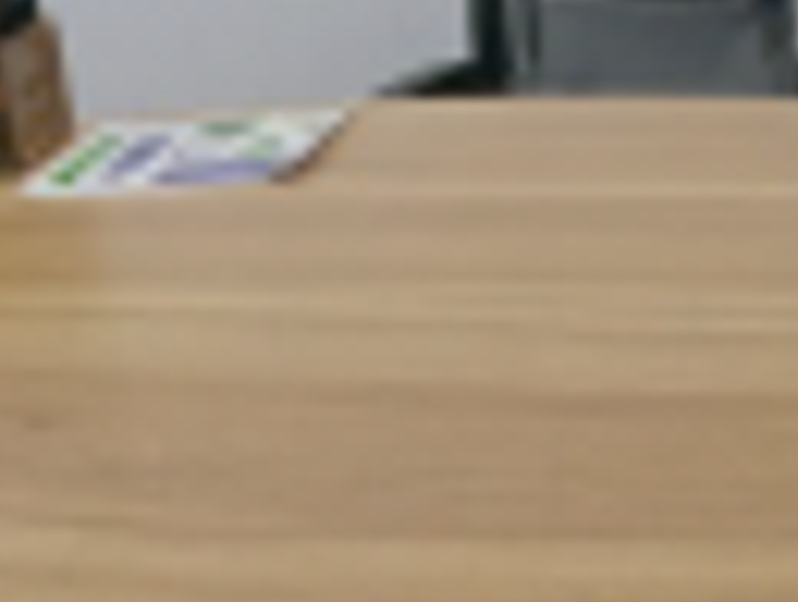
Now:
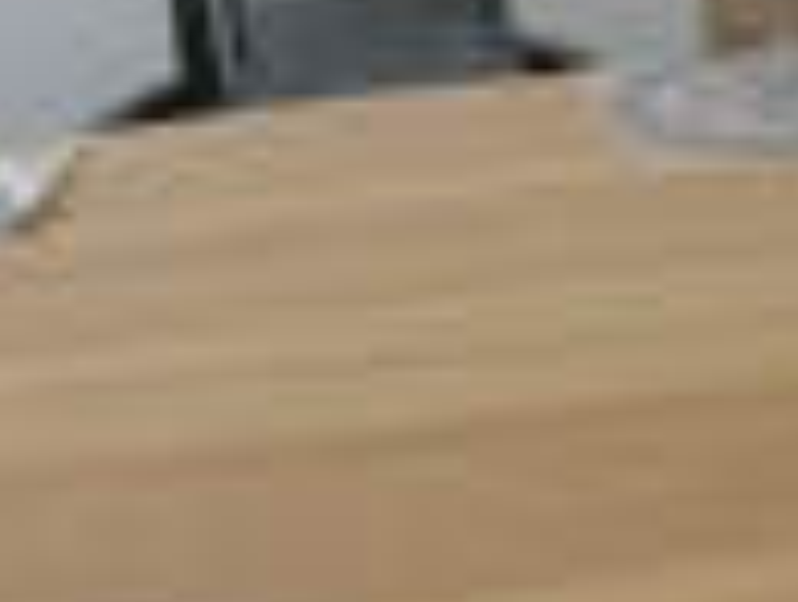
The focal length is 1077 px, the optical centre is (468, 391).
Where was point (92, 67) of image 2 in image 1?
[392, 37]
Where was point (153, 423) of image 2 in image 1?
[356, 357]
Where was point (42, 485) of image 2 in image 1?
[249, 394]
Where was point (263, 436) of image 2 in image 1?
[448, 381]
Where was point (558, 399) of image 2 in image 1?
[713, 388]
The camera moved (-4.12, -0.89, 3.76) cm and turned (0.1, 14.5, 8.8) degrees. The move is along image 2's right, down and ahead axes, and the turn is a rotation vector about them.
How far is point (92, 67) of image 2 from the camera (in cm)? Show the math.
Match in image 1: (392, 37)
Lens distortion: too large to triangulate
Depth ≈ 169.7 cm
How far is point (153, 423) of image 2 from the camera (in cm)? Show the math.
Match in image 1: (356, 357)
Lens distortion: too large to triangulate
Depth ≈ 36.8 cm
